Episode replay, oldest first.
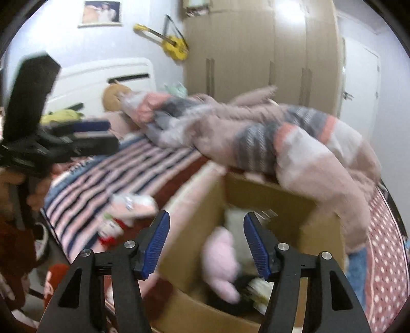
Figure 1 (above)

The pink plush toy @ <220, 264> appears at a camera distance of seventeen centimetres.
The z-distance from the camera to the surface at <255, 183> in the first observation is twenty centimetres.
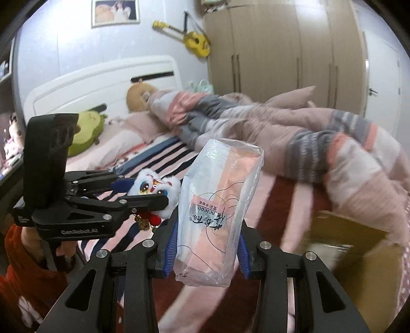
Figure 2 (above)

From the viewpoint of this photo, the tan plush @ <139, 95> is one hundred five centimetres away.
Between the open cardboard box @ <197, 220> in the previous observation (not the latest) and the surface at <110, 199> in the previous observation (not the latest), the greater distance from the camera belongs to the surface at <110, 199> in the previous observation (not the latest).
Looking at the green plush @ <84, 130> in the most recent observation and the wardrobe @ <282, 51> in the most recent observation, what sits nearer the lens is the green plush.
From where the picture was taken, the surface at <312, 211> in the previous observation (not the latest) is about seventeen centimetres away.
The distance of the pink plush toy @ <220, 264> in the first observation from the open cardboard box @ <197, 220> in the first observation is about six centimetres.
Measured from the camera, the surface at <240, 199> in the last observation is eleven centimetres away.
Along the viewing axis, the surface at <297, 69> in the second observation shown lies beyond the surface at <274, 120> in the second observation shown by seventy-two centimetres.
